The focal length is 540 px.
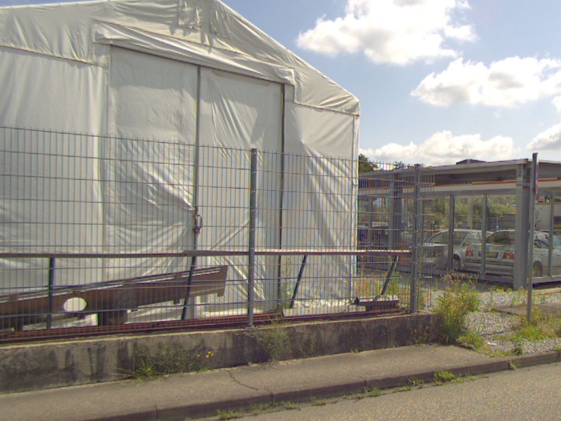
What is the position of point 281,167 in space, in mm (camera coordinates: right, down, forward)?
(33, -559, 7401)

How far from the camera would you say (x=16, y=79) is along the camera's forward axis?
18.7 ft

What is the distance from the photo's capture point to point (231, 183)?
7.00m

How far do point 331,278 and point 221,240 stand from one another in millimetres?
1856

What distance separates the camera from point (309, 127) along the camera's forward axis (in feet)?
25.0

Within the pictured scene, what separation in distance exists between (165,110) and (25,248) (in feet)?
6.84

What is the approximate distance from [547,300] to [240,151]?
6047 mm

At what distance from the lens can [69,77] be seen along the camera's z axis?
5.99 meters

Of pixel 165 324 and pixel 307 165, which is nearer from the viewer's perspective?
pixel 165 324

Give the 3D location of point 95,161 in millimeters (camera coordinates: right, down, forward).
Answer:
(-1960, -492, 6166)

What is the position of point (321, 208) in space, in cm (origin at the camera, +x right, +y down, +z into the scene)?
(60, -4, 773)

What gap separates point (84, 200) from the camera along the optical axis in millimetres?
6027

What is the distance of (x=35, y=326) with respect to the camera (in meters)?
5.45

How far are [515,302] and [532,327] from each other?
5.79 feet

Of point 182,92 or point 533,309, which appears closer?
point 182,92

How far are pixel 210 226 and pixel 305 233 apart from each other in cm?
141

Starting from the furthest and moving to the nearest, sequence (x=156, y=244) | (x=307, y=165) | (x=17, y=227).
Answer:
(x=307, y=165), (x=156, y=244), (x=17, y=227)

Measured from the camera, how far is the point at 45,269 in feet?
19.2

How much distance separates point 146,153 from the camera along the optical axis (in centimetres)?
649

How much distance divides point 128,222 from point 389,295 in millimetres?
3333

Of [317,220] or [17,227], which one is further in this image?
[317,220]

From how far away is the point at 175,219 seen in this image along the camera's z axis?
6675mm

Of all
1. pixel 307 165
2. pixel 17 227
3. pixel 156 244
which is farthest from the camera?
pixel 307 165
